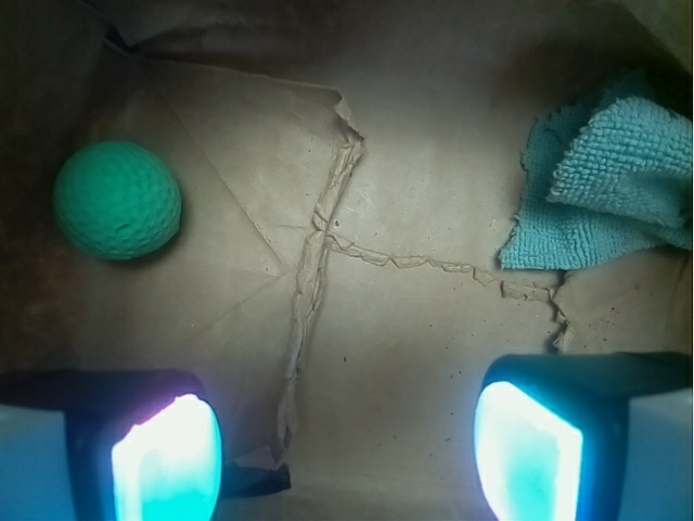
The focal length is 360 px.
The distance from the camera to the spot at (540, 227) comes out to 151 mm.
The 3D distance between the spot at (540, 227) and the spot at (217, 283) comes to 141 mm.
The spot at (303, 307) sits 153 mm from the camera.
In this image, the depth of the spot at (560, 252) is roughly 150 mm.
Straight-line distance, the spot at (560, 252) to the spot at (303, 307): 113 mm.
